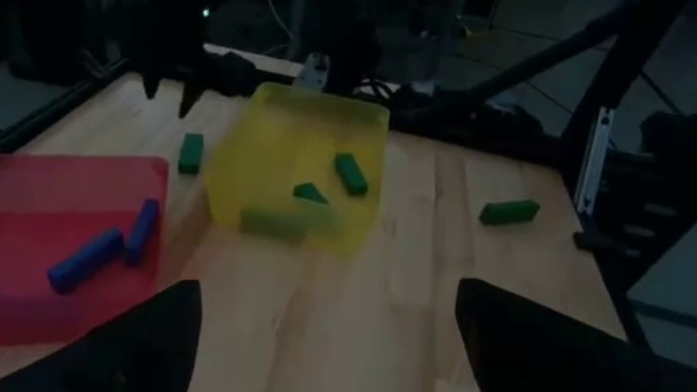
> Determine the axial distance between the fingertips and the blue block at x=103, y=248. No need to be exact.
291 mm
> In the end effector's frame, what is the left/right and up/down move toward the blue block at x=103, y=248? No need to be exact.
Left by 187 mm; down by 112 mm
